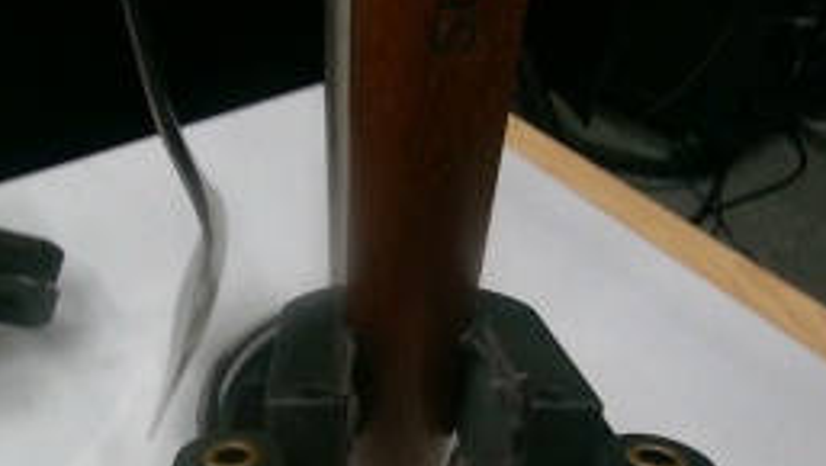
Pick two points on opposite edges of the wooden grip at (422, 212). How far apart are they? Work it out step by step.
Actual size ≈ 1.7 cm
Opposite edges: (347, 210), (488, 214)
Size in the image = √((488 - 347)² + (214 - 210)²) = 141 px
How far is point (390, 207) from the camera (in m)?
0.080
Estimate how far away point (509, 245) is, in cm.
42.9
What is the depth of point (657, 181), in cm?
155.5
